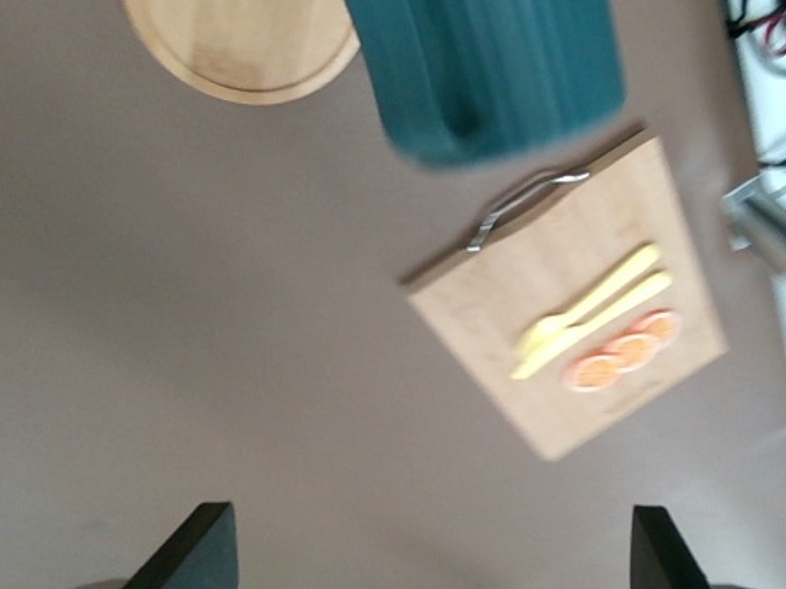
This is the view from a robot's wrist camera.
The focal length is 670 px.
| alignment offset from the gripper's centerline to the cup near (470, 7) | right 0.9 centimetres and up 13.5 centimetres |
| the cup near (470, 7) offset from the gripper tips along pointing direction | 2.3 centimetres |
